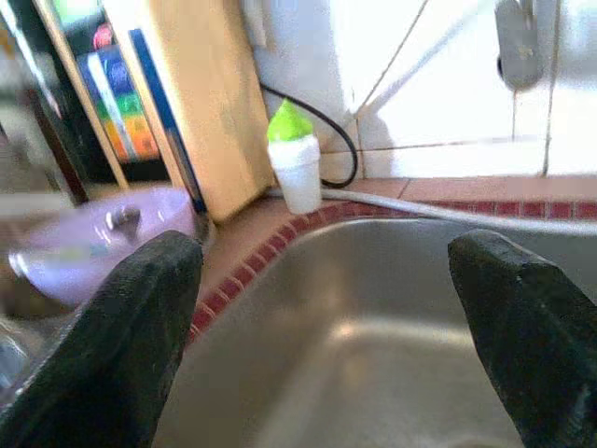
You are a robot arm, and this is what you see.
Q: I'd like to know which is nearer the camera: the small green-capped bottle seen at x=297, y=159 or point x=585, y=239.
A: Point x=585, y=239.
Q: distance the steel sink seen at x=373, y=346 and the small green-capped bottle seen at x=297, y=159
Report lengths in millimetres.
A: 221 millimeters.
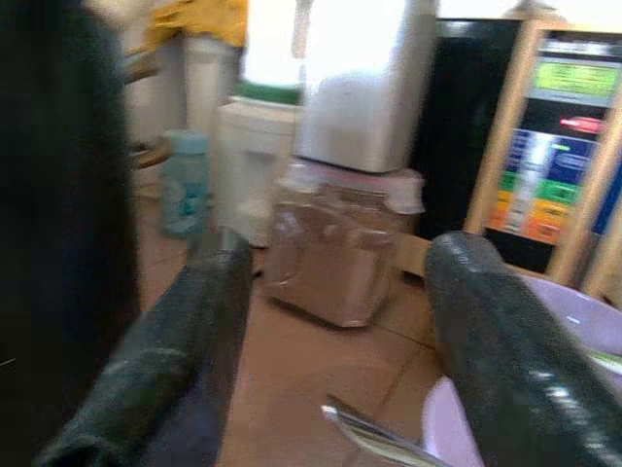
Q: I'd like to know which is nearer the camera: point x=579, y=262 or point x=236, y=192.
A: Point x=579, y=262.
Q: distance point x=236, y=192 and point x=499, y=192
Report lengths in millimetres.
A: 304 millimeters.
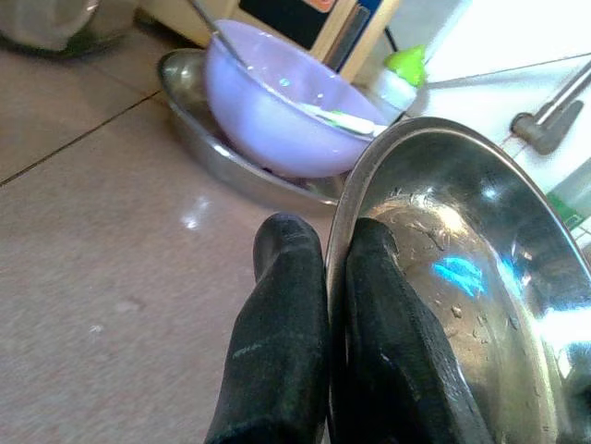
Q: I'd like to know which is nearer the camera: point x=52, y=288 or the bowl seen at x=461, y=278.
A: Point x=52, y=288.
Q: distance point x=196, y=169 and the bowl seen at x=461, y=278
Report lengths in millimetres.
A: 164 millimeters.
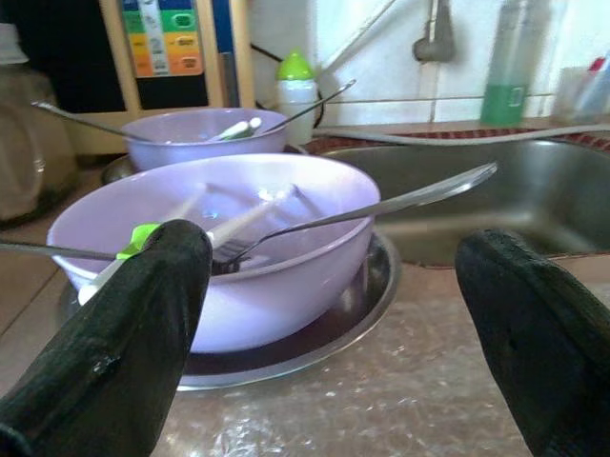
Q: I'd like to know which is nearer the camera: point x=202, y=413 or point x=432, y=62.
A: Point x=202, y=413.
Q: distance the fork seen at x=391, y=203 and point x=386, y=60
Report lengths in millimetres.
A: 488 millimeters.
